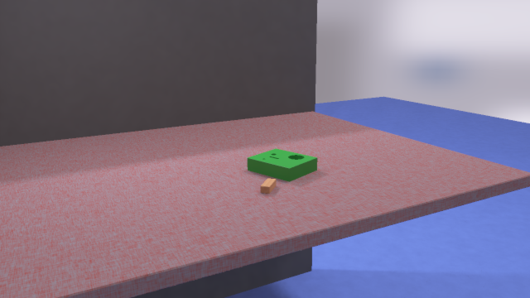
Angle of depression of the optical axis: 15°
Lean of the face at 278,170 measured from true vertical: 1°
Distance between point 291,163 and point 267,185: 119 millimeters
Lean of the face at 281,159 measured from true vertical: 90°
